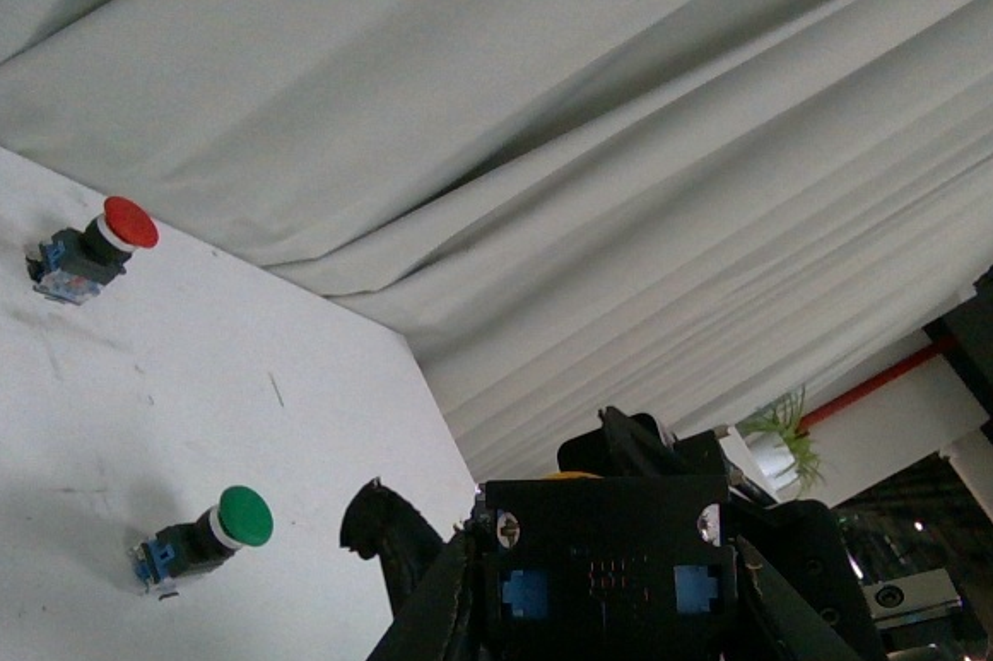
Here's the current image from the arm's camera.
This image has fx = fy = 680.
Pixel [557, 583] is 0.30 m above the table.
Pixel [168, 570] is 0.02 m above the table.
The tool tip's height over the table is 0.30 m.
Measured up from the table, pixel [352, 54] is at 0.23 m.
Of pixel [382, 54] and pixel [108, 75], pixel [382, 54] is higher.
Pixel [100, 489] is 0.00 m above the table.
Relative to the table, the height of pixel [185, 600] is 0.00 m.
